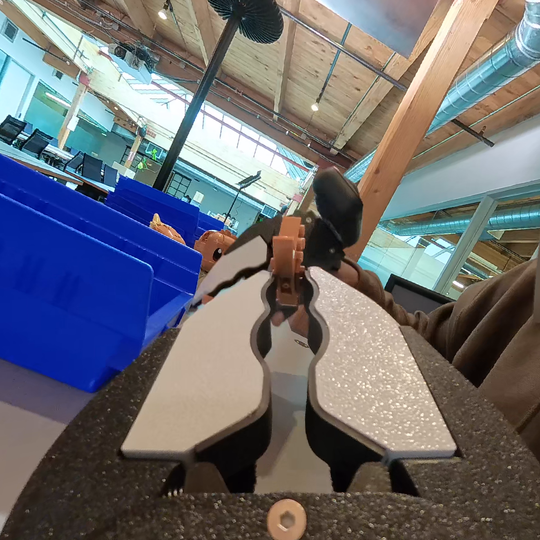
Input: Tell me if the small orange-brown studded brick assembly at pixel [288, 244] is nearer to the camera than 20 centimetres.
Output: yes
Input: Determine whether the spot at [389, 79] or the spot at [497, 57] is closer to the camera.
Output: the spot at [497, 57]
Input: For this image, is the spot at [139, 192] less than 230 centimetres away from the camera?
Output: yes
Input: Work out how far the spot at [3, 190] is from the camera's viewpoint.
Output: about 40.4 centimetres
Input: Can you measure the spot at [3, 190] to the spot at [389, 79]?
Output: about 373.3 centimetres
Input: Please identify which of the spot at [273, 469] and the spot at [74, 197] is nearest the camera.
Output: the spot at [273, 469]
Input: Let me check the distance from the spot at [497, 57] to the small orange-brown studded brick assembly at pixel [288, 244].
Output: about 268.3 centimetres
Input: what depth is the spot at [26, 491] at
Output: about 5.7 centimetres
